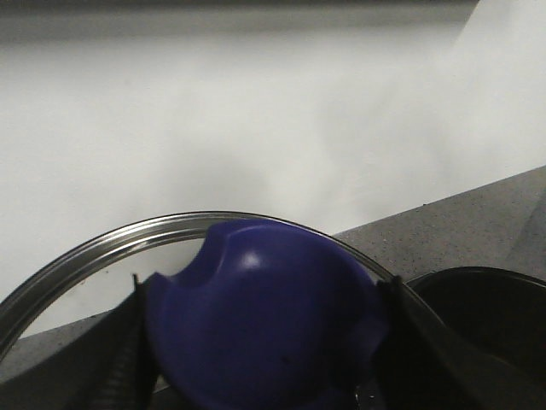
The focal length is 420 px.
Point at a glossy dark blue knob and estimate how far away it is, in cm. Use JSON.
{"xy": [271, 322], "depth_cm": 10.7}
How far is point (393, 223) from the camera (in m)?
0.565
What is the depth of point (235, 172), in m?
0.394
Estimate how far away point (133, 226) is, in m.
0.180
